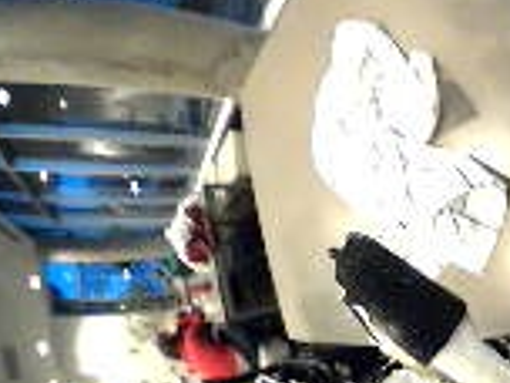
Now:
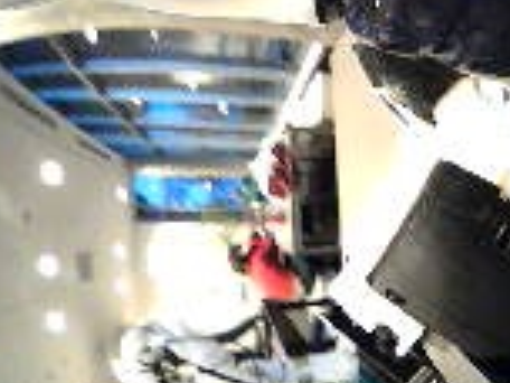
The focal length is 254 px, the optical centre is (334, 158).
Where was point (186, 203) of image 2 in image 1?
[104, 293]
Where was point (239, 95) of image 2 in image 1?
[153, 165]
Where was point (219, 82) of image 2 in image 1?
[131, 151]
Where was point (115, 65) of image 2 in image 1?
[26, 131]
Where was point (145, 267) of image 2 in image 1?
[70, 364]
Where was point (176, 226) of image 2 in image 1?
[96, 320]
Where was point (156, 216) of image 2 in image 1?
[73, 308]
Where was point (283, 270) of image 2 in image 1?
[219, 347]
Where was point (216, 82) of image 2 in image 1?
[128, 151]
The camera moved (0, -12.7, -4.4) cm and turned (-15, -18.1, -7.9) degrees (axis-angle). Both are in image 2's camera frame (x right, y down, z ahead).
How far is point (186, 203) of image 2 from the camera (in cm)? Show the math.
Same point in image 1: (104, 293)
Lens distortion: too large to triangulate
Estimated depth ≈ 601.4 cm
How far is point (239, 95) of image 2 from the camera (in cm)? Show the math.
Same point in image 1: (153, 165)
Lens distortion: too large to triangulate
Estimated depth ≈ 388.5 cm
